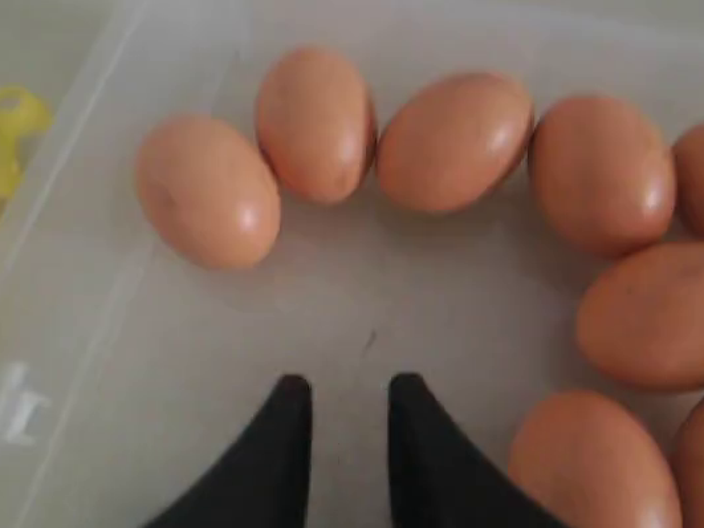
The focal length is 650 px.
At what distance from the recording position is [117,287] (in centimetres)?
25.6

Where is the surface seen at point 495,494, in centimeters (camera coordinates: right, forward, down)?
(1.7, 8.0, 2.8)

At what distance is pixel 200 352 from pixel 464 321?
0.318ft

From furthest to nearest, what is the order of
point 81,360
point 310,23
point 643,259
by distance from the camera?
point 310,23, point 81,360, point 643,259

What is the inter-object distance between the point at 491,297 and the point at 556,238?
0.035m

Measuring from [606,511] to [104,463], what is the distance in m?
0.163

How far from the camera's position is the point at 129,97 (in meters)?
0.293

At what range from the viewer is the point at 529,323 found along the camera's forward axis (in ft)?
0.759

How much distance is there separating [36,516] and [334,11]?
0.788 feet

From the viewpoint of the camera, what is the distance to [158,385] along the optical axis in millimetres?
239

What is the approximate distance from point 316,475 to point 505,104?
137 mm

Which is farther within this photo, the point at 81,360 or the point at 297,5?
the point at 297,5

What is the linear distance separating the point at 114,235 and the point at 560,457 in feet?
0.613

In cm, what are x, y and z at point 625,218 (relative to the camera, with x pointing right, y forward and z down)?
(8.4, 20.1, -1.4)

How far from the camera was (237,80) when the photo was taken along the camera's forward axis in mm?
292

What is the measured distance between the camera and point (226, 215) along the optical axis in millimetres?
210

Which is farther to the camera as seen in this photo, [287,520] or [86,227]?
[86,227]

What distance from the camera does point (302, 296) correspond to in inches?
9.64

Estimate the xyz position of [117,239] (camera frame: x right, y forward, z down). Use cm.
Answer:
(-9.4, 26.4, -1.0)

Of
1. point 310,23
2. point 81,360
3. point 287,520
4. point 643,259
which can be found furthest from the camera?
point 310,23

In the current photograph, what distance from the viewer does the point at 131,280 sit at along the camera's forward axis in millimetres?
257

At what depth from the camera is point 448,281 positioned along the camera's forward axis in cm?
24.2

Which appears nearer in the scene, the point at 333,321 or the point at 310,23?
the point at 333,321
